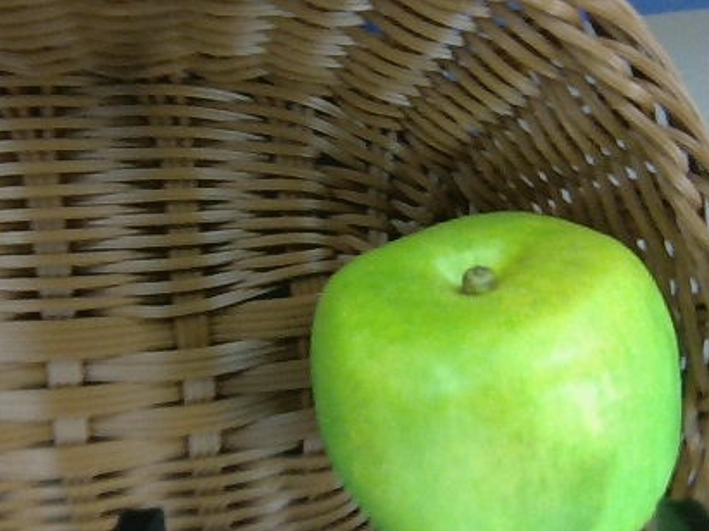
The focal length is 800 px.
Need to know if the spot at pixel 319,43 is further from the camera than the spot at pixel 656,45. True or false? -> True.
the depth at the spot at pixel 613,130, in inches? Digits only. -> 6.8
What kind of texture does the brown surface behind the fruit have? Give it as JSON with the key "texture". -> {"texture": "woven"}
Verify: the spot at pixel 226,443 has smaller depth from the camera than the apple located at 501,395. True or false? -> False.
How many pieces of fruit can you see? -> Just one
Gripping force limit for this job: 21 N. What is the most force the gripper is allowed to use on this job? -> The gripping force limit is 21 N.
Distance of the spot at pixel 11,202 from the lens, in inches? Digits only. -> 8.0
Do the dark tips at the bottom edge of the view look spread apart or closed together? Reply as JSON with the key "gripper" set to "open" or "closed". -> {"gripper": "open"}
